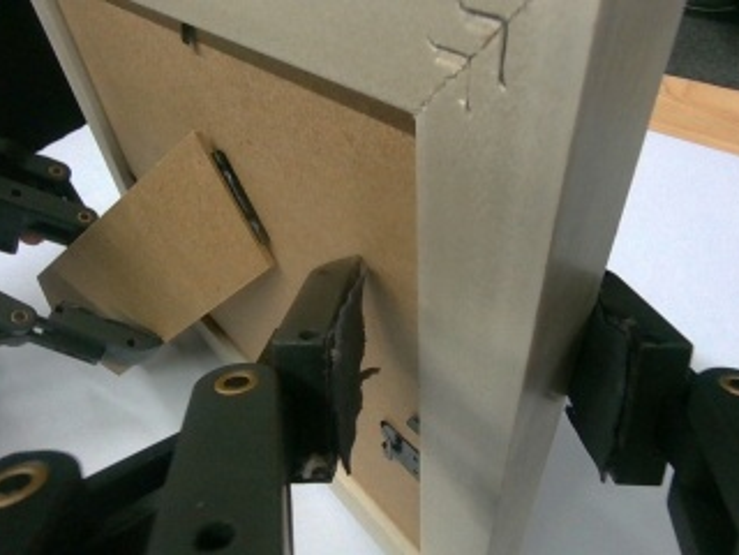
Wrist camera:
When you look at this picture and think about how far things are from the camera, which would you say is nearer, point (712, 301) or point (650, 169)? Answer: point (712, 301)
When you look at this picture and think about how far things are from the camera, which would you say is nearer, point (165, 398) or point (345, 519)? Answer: point (345, 519)
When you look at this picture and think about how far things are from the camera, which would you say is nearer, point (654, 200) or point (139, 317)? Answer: point (139, 317)
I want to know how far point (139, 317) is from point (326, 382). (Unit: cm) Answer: 16.0
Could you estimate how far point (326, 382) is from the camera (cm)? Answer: 7.2
